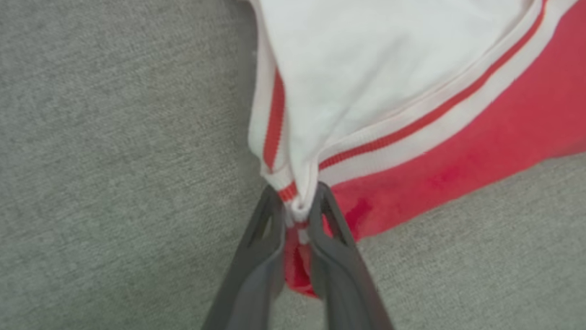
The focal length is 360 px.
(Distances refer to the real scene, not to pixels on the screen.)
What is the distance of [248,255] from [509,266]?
0.412 feet

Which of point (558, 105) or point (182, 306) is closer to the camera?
point (182, 306)

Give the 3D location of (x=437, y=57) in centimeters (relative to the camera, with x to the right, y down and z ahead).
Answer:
(4.8, -3.6, 11.7)

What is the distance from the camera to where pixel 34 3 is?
107 mm

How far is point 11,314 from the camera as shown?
0.106m

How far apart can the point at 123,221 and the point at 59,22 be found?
0.067 meters

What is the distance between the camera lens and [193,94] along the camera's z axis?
117 millimetres

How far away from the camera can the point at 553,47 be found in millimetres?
138

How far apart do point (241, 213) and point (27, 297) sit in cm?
7.4

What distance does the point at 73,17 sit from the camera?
10.9 cm

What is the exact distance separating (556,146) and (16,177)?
0.196 metres

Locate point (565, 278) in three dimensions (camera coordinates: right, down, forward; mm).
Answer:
(123, 51, 157)

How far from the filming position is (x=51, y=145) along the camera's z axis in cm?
10.8

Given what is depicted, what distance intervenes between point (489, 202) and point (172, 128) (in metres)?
0.126

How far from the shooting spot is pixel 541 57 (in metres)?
0.136

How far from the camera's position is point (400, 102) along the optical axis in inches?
4.54

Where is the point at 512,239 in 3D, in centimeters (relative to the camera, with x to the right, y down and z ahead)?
(9.2, 3.1, 14.7)

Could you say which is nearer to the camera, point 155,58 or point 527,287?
point 155,58

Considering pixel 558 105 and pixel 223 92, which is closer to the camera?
pixel 223 92

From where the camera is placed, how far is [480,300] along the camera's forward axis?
0.478 feet

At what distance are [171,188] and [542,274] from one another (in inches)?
6.28
